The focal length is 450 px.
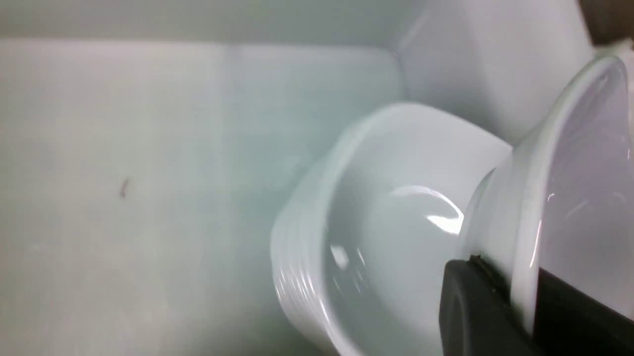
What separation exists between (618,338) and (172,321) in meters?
0.256

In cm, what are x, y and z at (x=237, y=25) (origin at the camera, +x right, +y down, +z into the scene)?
(-5.9, -11.5, 32.5)

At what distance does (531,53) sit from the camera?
25.9cm

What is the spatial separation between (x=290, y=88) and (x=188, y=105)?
0.258 ft

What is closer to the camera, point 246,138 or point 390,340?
point 390,340

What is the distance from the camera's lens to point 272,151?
33.2 cm

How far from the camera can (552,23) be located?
0.821ft

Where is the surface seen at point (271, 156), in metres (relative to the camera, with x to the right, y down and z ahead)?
(-0.035, -0.020, 0.331)

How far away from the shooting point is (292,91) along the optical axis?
35.1 centimetres

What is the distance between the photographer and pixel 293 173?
1.088ft

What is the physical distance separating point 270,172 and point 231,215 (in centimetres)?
4.3

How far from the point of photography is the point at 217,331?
287 millimetres

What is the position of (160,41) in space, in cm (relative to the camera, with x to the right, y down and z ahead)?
(-11.6, -10.4, 32.7)

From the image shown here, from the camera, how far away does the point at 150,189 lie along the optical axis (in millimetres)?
302

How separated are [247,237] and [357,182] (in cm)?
12.8

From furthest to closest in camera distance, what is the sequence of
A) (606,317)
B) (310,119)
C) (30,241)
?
1. (310,119)
2. (30,241)
3. (606,317)

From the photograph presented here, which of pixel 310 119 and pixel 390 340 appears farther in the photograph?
pixel 310 119

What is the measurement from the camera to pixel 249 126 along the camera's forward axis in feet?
1.093

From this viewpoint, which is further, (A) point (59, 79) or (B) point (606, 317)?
(A) point (59, 79)

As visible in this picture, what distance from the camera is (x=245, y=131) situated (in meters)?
0.331

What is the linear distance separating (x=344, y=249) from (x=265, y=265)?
0.121 metres

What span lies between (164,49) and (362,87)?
0.512 ft

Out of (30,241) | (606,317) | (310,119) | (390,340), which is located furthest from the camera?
(310,119)
